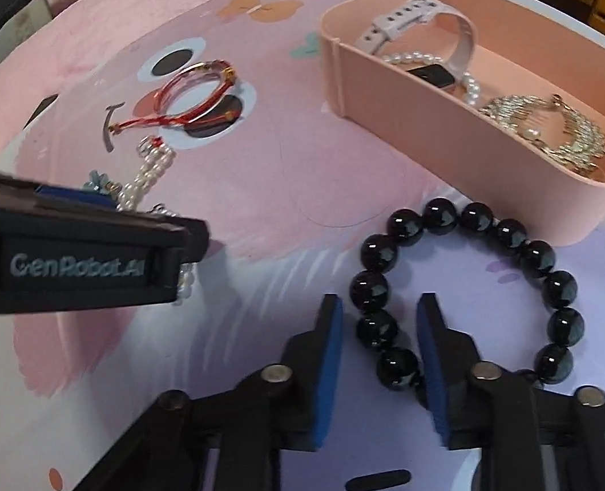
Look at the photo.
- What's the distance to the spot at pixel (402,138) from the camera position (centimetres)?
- 15.5 centimetres
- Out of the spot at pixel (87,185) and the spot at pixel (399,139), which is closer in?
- the spot at pixel (399,139)
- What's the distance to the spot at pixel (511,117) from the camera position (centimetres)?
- 15.4 centimetres
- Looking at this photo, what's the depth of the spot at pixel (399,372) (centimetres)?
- 10.7 centimetres
